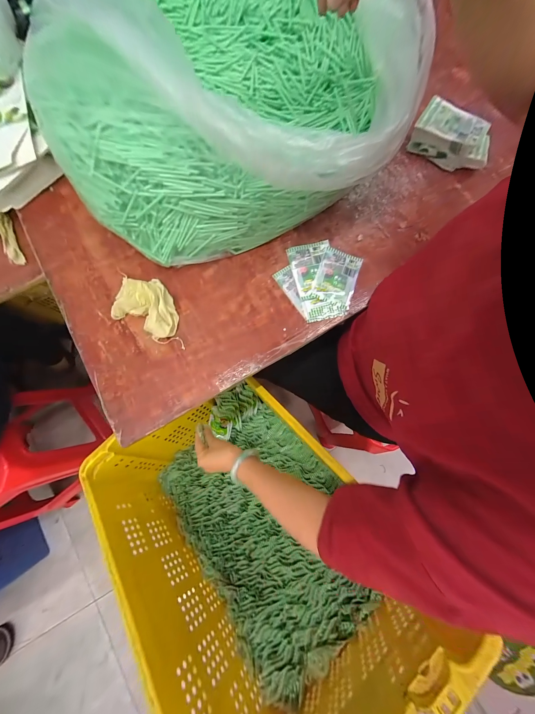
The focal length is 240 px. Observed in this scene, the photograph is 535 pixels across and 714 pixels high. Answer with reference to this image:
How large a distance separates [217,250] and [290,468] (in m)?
0.516

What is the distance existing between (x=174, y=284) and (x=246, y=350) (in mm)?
171

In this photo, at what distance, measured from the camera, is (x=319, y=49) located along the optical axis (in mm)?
357

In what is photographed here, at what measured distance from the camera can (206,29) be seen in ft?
1.191

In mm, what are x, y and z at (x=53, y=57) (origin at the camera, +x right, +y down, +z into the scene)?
(-268, -376, 299)

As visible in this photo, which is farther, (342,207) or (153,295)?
(342,207)

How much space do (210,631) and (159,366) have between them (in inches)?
19.54

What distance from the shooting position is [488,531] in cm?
16.2

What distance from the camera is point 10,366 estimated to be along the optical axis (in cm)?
85.7

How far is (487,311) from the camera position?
212 mm

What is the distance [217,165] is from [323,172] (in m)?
0.139

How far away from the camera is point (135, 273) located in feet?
1.365

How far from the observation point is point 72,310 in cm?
40.0

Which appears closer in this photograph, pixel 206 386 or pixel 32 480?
pixel 206 386

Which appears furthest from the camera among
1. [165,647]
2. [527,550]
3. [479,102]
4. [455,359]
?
[479,102]

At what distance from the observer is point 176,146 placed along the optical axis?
306mm

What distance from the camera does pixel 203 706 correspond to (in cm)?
33.9

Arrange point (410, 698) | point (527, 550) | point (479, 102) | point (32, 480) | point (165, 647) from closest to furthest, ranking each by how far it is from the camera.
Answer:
point (527, 550), point (410, 698), point (165, 647), point (479, 102), point (32, 480)

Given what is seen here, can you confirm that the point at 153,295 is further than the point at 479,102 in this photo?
No

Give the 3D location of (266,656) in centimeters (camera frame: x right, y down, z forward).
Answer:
(-0.2, 56.3, 44.8)

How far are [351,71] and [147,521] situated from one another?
89.3 cm

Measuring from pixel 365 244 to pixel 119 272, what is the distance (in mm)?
434

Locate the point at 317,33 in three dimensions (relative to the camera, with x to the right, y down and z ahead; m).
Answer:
(0.075, -0.487, 0.358)
